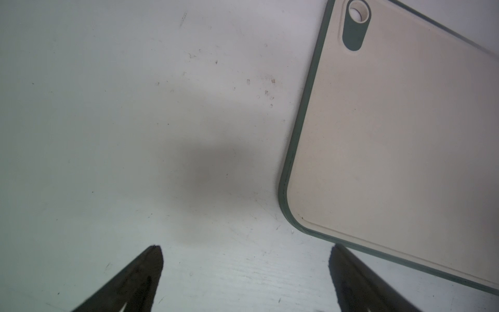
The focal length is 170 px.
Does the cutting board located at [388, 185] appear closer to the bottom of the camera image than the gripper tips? no
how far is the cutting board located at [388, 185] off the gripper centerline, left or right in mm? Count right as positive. +155
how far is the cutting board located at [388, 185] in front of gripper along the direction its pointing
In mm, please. 93
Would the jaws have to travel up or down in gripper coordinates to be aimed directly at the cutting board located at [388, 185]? down
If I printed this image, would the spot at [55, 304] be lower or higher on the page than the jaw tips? lower
